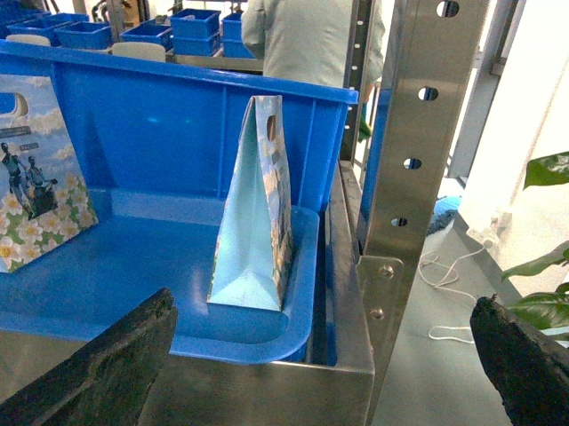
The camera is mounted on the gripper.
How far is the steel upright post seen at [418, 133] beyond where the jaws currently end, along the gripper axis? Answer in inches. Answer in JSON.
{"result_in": 7}
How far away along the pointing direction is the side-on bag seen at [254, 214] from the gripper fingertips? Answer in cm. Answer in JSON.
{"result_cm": 15}
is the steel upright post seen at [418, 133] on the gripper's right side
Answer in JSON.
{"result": true}
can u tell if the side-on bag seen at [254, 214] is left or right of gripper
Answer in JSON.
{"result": "left"}
